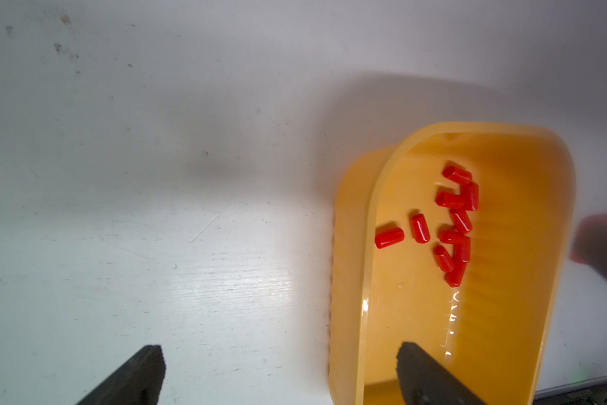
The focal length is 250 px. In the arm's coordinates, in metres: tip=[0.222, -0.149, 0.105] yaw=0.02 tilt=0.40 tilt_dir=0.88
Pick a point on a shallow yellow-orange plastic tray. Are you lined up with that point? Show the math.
Shallow yellow-orange plastic tray: pixel (479, 325)
Spot straight below the gripper: (249, 265)
Error right in the picture ~ 0.208 m
Error up in the picture ~ -0.067 m
Picture right, in the arm's axes = (cos(yaw), sin(yaw)) = (cos(0.02), sin(0.02)) = (1.000, 0.020)
Picture up, in the arm's axes = (-sin(yaw), cos(yaw)) = (-0.020, 1.000)
Move = error right * picture right + error up * picture up = 0.208 * (1.000, 0.020) + (-0.067) * (-0.020, 1.000) = (0.209, -0.063) m
New position = tip + move = (0.222, -0.149) + (0.209, -0.063) = (0.431, -0.212) m
Distance to move = sqrt(0.209**2 + (-0.063)**2) = 0.218 m
Lined up (within 0.02 m)? 0.218 >= 0.02, so no
